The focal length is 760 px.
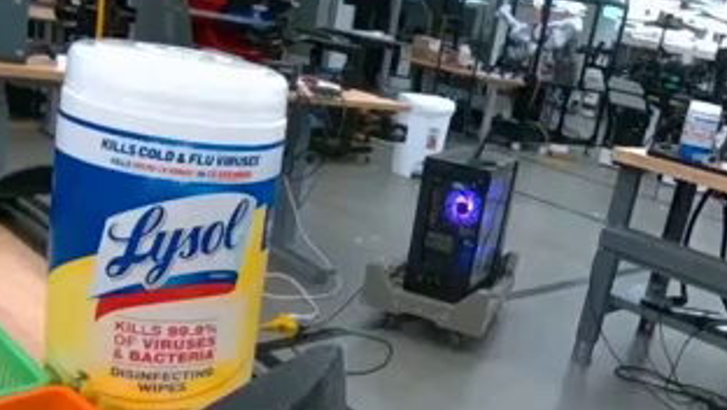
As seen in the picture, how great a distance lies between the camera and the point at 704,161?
2034 mm

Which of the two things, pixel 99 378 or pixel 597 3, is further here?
pixel 597 3

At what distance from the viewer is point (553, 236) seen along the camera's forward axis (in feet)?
13.479

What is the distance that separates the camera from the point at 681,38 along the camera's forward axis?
468.5cm

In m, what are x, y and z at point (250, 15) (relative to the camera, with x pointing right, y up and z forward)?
(-0.567, 0.986, 4.094)

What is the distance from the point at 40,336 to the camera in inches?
21.44

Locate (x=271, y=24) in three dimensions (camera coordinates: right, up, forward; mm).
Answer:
(-464, 949, 4129)

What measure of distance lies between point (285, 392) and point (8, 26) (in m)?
2.699

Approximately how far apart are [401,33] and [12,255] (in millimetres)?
4559

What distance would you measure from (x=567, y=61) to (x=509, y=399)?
3.180 m

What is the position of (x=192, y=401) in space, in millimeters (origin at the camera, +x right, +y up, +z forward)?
(-83, -98, 383)

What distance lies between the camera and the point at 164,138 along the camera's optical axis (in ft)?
1.120

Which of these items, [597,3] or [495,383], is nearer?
[495,383]

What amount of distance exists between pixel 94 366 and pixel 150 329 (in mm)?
36

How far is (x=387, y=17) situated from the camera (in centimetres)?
505.6

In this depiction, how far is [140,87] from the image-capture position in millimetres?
338

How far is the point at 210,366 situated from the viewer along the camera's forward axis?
1.254 ft

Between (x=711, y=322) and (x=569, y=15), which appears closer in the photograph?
(x=711, y=322)

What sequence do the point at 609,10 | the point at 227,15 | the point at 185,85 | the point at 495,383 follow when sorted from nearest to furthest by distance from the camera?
1. the point at 185,85
2. the point at 495,383
3. the point at 227,15
4. the point at 609,10

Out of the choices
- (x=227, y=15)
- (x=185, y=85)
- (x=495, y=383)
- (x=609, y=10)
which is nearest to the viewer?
(x=185, y=85)

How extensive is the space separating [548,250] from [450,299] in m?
1.383

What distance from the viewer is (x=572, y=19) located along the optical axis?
16.338 ft

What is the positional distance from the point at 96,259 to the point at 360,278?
9.083 ft
